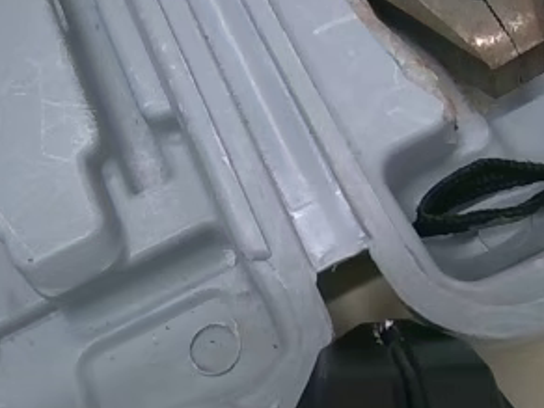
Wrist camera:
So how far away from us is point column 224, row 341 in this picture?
about 11.4 cm
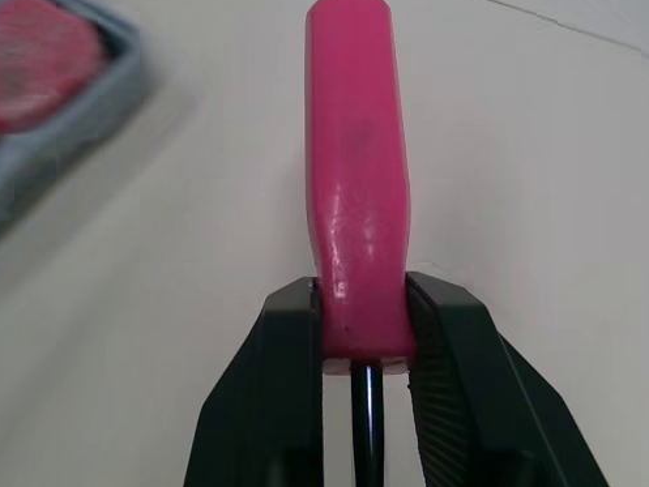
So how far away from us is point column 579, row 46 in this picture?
about 24.4 cm
